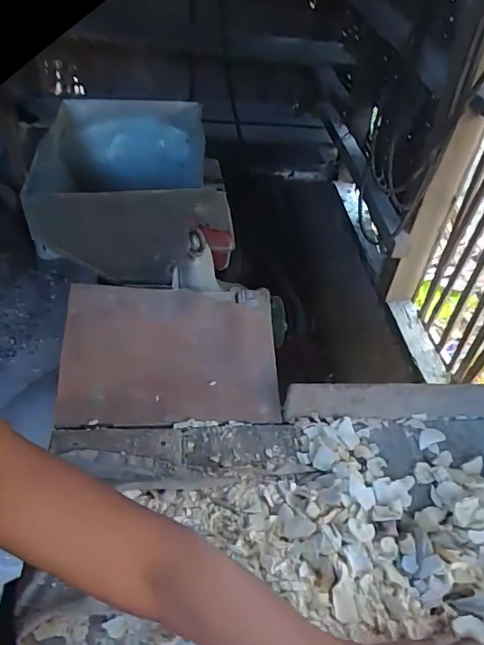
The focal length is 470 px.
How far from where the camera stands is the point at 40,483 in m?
0.303

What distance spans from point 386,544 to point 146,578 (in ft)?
1.080

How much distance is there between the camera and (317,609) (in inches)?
19.48

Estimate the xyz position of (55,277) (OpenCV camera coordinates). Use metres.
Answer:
(-0.770, -0.188, 1.950)

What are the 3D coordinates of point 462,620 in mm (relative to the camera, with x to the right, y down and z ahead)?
(234, 317, 502)

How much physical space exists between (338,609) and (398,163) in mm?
1060

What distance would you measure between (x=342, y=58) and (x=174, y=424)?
5.556 feet

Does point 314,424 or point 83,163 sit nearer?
point 314,424

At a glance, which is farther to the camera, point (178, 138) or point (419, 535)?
point (178, 138)

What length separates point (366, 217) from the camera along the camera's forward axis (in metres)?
1.699

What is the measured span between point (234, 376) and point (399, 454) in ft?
0.851

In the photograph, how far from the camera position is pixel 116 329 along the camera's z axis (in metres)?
0.691

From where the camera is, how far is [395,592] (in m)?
0.524

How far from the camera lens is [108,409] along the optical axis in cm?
64.5

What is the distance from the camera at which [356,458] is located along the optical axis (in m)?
0.647

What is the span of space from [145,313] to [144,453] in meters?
0.209

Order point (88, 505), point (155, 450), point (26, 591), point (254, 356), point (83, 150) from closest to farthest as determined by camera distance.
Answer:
point (88, 505) < point (26, 591) < point (155, 450) < point (254, 356) < point (83, 150)

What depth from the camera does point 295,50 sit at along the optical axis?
1.871 metres

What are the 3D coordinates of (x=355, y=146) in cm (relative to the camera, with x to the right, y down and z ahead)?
(37.2, -57.9, 155.3)

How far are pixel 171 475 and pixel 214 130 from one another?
182.0cm

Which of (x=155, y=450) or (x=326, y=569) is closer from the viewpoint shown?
(x=326, y=569)

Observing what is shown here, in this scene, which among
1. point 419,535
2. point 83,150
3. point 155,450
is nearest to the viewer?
point 419,535

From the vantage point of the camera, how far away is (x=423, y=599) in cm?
52.6
